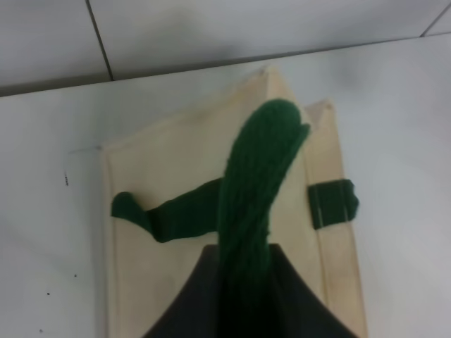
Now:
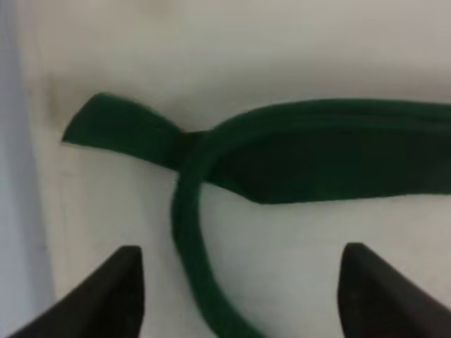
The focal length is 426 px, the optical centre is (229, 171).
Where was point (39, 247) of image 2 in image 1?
[104, 289]
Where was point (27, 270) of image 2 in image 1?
[95, 303]
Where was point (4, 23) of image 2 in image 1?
[100, 166]
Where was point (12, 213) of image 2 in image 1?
[91, 267]
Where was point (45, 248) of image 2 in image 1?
[107, 289]
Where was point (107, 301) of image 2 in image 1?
on the gripper
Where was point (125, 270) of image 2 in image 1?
on the gripper
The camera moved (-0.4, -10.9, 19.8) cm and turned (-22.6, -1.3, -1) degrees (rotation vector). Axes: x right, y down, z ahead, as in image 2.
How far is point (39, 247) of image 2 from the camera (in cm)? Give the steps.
In image 1: (104, 289)
Lens distortion: small
Without the rotation = (104, 289) rotated by (22.6, 1.3, 1) degrees = (117, 116)
Shift in y = 116 - 247 = -131 px
Pixels from centre = 116 - 171 = -55 px
Depth = (focal length * move down - pixels from centre * move ahead) / shift = (426 * (-10.9) - (-55) * 19.8) / (-131) = (-4643.4 - (-1089)) / (-131) = -3554.4 / (-131) = 27.1 cm
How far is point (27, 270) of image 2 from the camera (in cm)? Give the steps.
In image 1: (95, 303)
Lens distortion: small
Without the rotation = (95, 303) rotated by (22.6, 1.3, 1) degrees = (110, 128)
Shift in y = 128 - 270 = -142 px
Pixels from centre = 128 - 171 = -43 px
Depth = (focal length * move down - pixels from centre * move ahead) / shift = (426 * (-10.9) - (-43) * 19.8) / (-142) = (-4643.4 - (-851.4)) / (-142) = -3792 / (-142) = 26.7 cm
